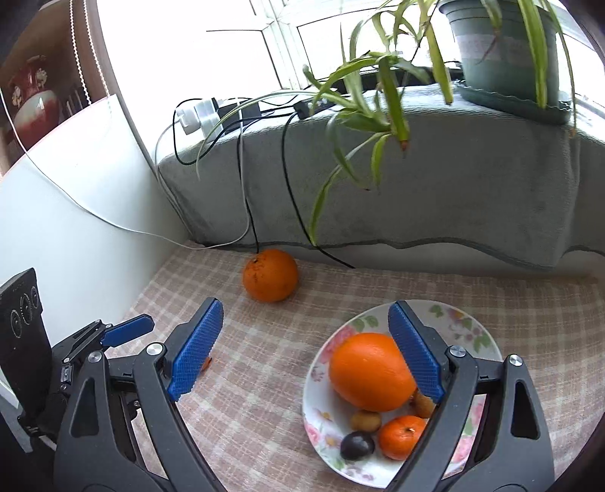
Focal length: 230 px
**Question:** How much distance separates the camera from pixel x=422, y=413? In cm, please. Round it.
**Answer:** 13 cm

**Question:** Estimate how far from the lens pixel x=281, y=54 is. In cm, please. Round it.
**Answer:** 76 cm

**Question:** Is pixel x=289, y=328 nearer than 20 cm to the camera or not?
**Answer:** no

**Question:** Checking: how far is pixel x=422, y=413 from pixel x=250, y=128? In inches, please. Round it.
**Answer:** 14 in

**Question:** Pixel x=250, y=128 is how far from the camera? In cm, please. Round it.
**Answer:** 27 cm

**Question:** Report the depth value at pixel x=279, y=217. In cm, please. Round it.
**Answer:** 34 cm

